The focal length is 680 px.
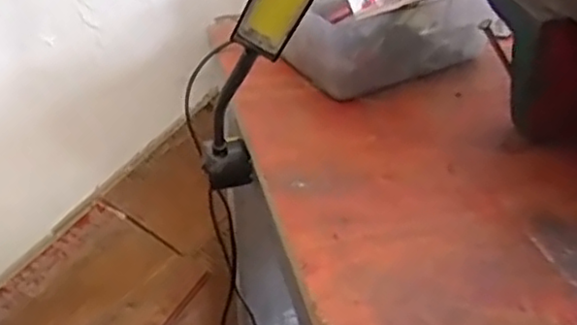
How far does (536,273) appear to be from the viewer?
35.9cm

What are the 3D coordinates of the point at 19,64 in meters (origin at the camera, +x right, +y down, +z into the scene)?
(-0.251, -0.092, 0.609)

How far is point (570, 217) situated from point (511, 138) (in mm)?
73

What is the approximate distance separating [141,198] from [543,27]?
438 millimetres

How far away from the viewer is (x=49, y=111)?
2.103 ft

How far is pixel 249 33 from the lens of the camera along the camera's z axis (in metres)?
0.297

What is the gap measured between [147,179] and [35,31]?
0.614 feet

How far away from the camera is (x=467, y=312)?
0.339 meters

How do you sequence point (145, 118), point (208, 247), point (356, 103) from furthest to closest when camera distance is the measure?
1. point (208, 247)
2. point (145, 118)
3. point (356, 103)

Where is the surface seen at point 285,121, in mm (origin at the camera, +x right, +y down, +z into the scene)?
(-3, -28, 472)

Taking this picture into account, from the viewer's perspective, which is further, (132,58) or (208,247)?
(208,247)

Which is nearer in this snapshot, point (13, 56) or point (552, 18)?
point (552, 18)

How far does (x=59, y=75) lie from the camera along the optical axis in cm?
62.3

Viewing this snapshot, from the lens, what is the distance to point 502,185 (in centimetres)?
41.3

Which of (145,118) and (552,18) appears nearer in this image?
(552,18)

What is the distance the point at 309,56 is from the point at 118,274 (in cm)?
37.7

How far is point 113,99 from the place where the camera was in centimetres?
64.8

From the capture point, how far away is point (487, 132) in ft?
1.500

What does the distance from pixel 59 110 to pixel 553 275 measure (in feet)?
1.534

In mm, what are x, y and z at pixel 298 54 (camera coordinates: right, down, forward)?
(6, -82, 525)

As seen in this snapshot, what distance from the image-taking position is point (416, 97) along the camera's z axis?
1.625 ft

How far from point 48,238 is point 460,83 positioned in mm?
458

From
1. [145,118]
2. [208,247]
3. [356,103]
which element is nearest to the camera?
[356,103]
